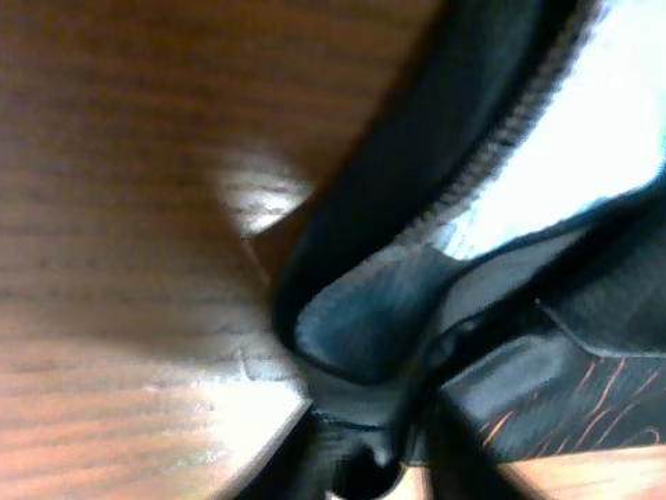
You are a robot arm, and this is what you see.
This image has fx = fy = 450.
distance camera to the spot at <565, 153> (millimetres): 69
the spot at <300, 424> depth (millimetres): 76
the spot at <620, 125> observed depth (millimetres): 68
